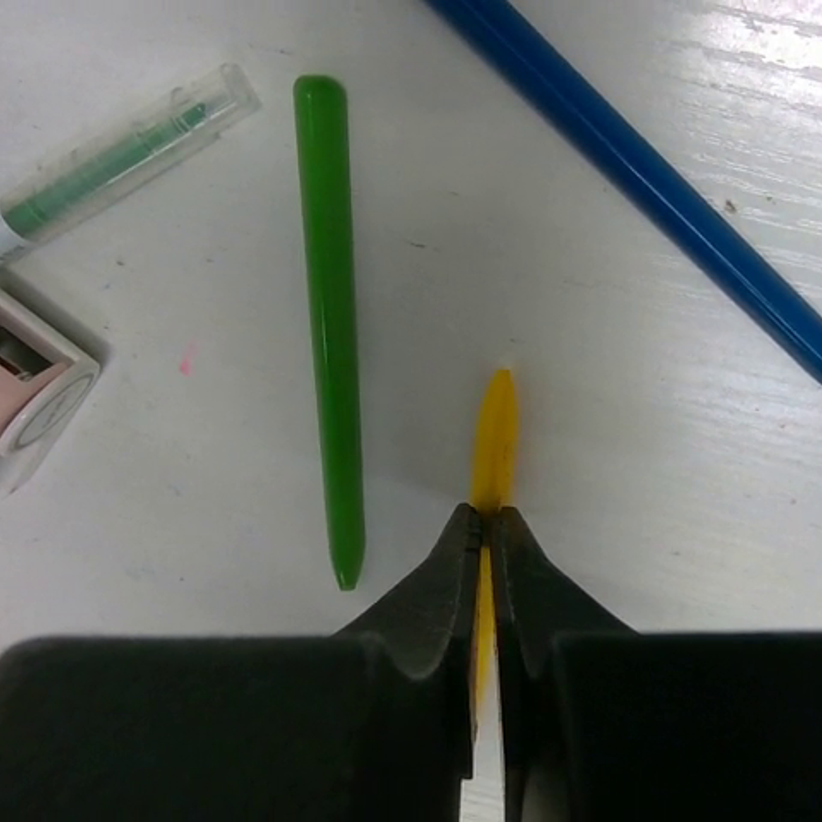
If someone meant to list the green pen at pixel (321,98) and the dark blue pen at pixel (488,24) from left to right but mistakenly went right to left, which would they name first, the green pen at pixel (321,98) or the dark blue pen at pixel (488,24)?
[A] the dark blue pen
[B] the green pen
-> A
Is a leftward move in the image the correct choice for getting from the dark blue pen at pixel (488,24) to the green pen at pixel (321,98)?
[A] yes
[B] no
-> A
